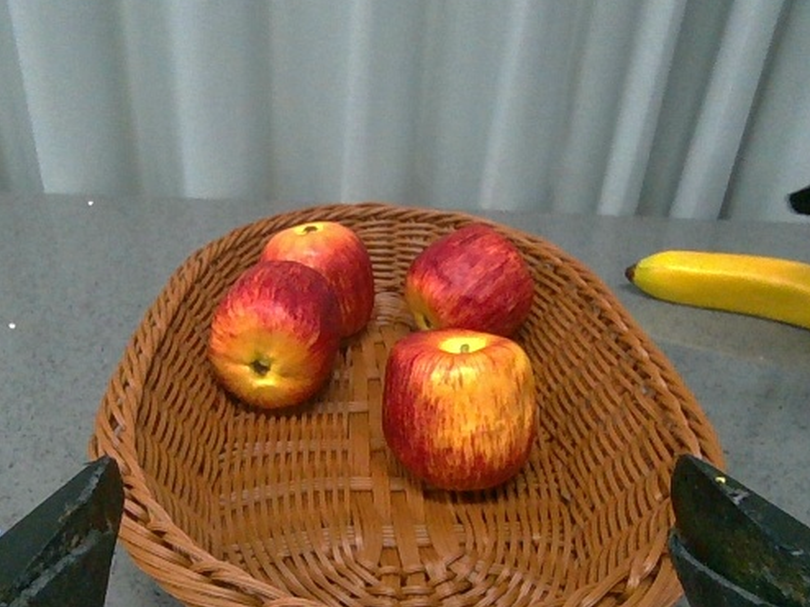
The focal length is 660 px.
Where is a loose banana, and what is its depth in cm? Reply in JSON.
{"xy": [748, 287], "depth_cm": 45.8}
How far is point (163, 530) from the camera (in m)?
0.196
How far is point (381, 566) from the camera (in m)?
0.257
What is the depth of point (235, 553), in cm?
25.7
